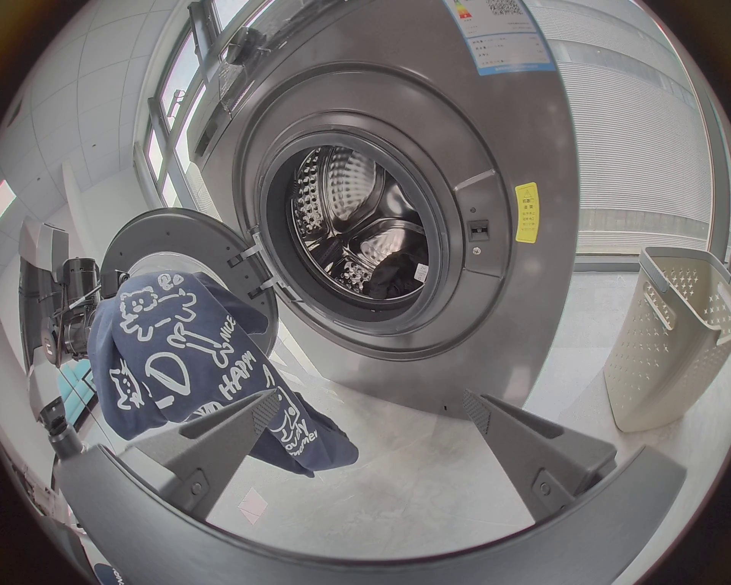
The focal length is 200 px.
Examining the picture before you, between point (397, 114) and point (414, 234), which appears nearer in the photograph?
point (397, 114)

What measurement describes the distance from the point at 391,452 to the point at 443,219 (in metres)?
0.513

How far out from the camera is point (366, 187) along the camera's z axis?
0.485 meters

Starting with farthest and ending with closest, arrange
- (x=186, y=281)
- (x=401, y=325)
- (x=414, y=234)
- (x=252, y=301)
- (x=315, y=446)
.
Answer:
(x=414, y=234) → (x=252, y=301) → (x=401, y=325) → (x=315, y=446) → (x=186, y=281)

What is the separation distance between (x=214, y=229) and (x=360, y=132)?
1.031 ft

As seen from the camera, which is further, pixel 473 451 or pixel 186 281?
pixel 473 451

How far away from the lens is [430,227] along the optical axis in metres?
0.199

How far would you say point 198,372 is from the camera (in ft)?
0.387

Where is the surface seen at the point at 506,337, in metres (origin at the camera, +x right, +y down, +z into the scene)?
(0.183, 0.060, 0.221)

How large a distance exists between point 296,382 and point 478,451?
0.633m

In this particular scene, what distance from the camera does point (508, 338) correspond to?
0.727 feet

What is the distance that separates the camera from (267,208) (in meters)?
0.297

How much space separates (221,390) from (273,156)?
11.53 inches

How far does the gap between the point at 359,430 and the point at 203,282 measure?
0.516 meters

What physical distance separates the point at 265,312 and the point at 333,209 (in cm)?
37.8

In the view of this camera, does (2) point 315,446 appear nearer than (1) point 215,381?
No

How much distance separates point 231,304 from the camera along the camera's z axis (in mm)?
202

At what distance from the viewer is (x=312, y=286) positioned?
408mm

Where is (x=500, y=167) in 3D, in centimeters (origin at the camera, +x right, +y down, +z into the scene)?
(11.4, -10.6, 13.1)

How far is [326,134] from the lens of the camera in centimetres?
18.4

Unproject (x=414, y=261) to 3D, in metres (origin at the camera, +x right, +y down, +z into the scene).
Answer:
(0.089, -0.055, 0.357)

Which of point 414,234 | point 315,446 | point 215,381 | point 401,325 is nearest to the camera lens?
point 215,381

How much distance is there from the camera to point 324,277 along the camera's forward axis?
1.443ft
